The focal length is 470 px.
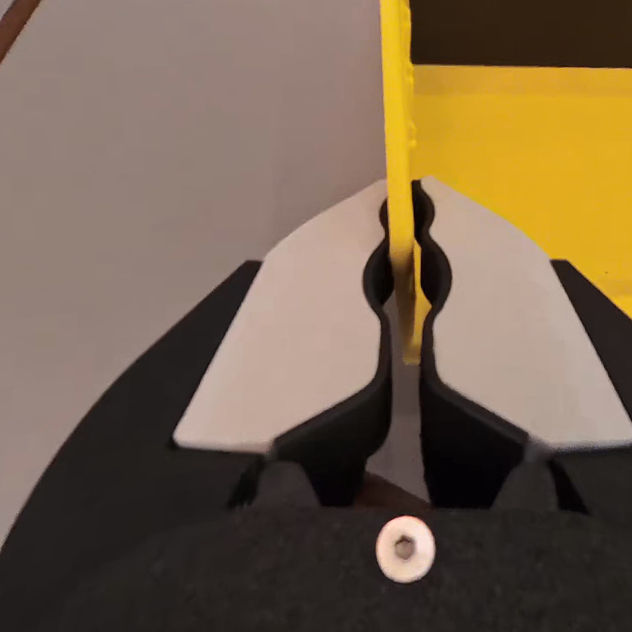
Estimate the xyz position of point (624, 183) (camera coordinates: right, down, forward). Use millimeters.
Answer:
(142, -60, 186)

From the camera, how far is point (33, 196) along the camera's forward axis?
0.237m

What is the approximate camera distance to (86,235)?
0.229 metres

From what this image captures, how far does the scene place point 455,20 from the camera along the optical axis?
0.608ft

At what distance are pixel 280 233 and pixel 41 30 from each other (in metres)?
0.180

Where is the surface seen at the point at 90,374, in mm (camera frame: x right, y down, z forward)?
(-82, 18, 214)

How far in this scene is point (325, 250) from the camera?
0.323ft

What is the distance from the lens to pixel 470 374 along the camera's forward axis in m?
0.072

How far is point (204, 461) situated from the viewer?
7.0 centimetres

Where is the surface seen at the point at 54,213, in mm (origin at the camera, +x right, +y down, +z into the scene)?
(-111, -50, 233)

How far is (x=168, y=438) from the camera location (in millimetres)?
73

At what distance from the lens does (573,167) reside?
0.192 m

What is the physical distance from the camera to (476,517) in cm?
5.5
